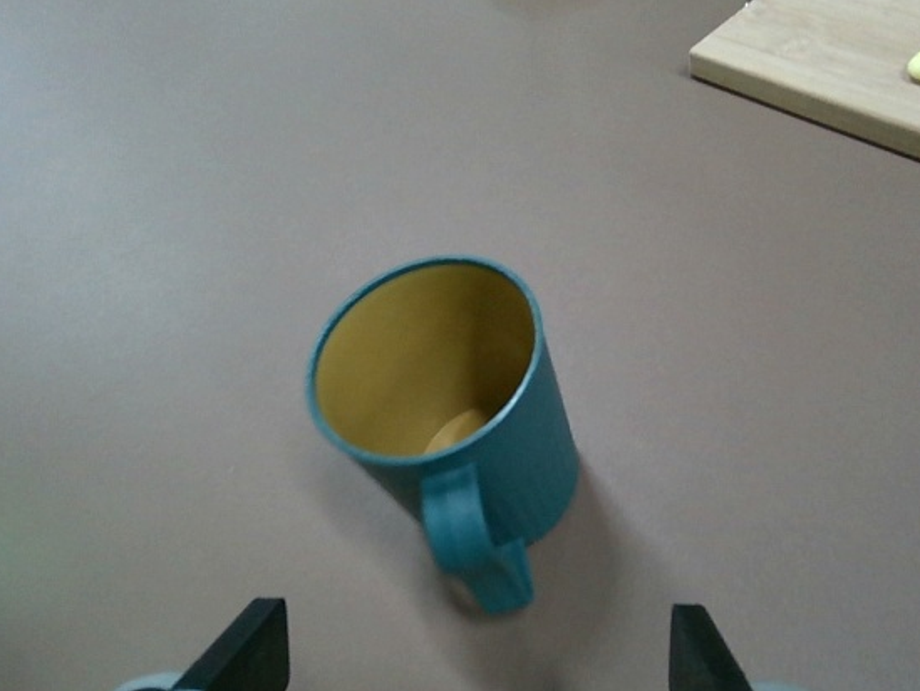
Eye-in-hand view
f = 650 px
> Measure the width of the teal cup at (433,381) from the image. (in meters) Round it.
0.07
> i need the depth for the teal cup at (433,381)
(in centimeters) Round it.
28
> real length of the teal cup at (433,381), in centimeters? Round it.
12
